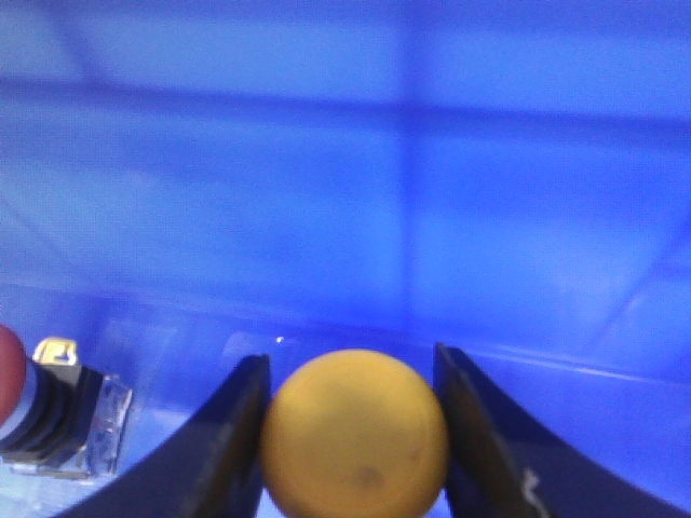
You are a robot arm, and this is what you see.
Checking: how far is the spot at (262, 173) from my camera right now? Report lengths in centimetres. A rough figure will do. 14 cm.
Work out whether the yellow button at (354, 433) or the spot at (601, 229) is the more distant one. The spot at (601, 229).
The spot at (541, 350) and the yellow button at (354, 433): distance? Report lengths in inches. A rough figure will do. 5 in.
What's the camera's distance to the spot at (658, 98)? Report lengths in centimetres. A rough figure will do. 10 cm.
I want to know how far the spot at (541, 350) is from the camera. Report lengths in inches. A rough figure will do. 8 in.
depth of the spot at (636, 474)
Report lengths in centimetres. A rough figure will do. 19 cm.
